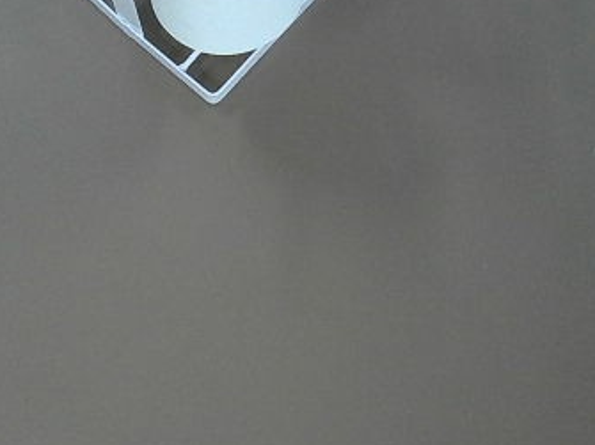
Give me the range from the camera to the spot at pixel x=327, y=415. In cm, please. 44.2 cm
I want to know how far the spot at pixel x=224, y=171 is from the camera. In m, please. 0.462 m
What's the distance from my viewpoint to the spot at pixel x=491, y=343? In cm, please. 45.5 cm
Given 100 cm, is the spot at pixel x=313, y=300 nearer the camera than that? yes
